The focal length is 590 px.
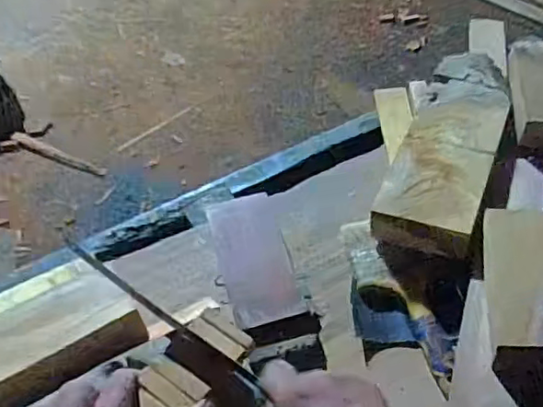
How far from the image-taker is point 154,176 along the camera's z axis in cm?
176.7

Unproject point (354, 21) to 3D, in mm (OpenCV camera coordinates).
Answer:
(320, -678, 2268)

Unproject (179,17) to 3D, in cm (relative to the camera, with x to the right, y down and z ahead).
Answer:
(-32.4, -67.9, 234.8)

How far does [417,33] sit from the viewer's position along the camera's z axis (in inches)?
85.36

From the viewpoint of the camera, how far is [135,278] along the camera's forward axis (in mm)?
617

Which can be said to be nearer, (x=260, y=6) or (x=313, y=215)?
(x=313, y=215)

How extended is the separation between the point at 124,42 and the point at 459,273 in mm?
1973

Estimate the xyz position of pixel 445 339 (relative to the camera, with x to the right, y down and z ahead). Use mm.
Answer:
(161, 125, 521)

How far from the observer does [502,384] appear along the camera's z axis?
1.490 ft

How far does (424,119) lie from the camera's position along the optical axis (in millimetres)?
657

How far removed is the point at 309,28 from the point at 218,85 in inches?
17.35

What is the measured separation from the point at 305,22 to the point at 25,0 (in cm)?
109.7

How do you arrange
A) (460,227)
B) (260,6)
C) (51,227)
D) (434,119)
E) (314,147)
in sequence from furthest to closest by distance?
(260,6)
(51,227)
(314,147)
(434,119)
(460,227)

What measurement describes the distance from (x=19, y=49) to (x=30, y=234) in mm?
986

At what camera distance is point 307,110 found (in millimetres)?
1941

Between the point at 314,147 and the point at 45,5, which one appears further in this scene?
the point at 45,5

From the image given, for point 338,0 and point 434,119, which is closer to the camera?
point 434,119

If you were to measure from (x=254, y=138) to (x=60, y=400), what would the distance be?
1479 mm

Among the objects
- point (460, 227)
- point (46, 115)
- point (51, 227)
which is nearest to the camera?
point (460, 227)

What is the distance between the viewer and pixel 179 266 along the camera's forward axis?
63.5 centimetres

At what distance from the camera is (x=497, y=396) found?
451mm

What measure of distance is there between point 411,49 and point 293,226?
1.62 meters

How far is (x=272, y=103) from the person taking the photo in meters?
1.99
